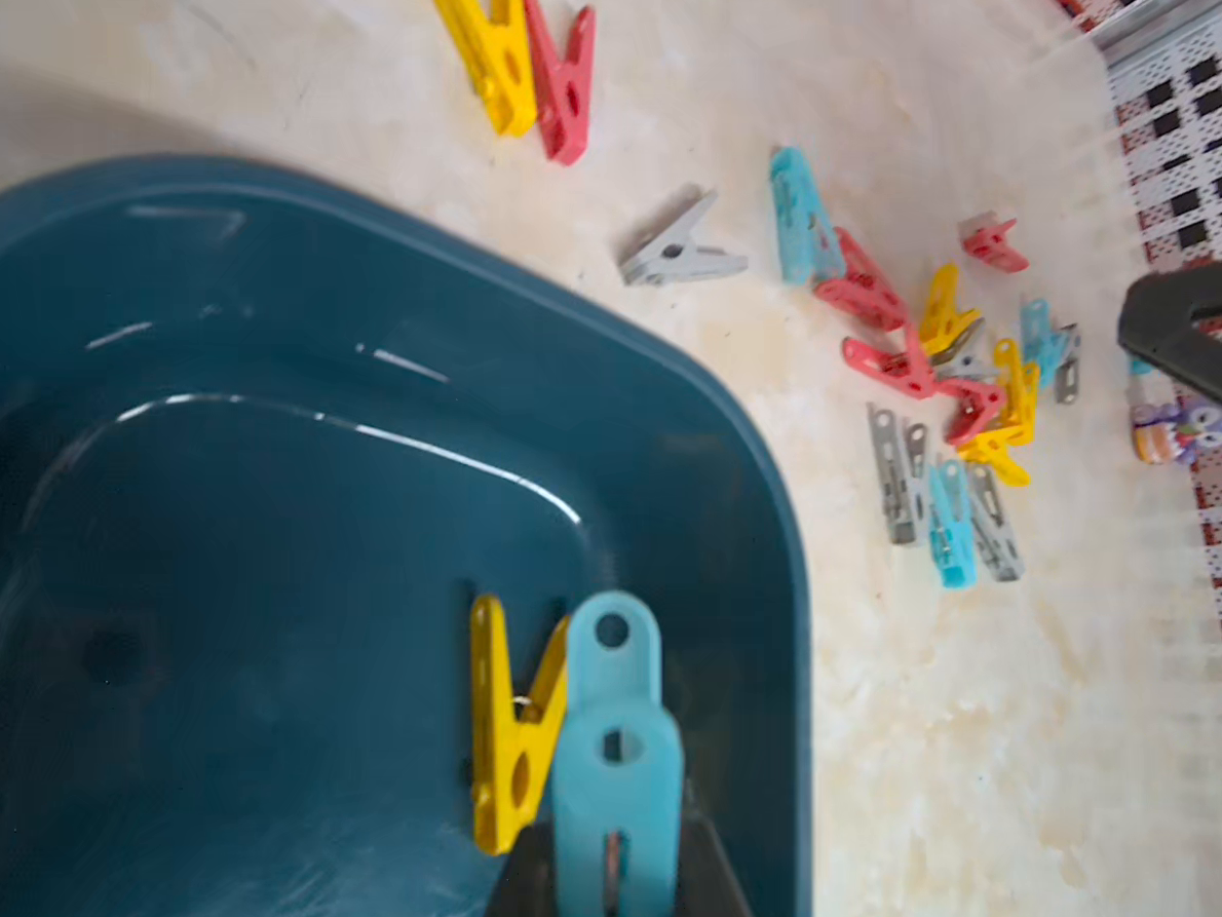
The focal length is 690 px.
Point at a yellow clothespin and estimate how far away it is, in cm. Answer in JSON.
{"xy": [493, 46], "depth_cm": 20.4}
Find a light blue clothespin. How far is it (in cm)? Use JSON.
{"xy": [616, 765], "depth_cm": 8.4}
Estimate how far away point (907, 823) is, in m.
0.27
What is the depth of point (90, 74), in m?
0.15
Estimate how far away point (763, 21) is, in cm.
31.6
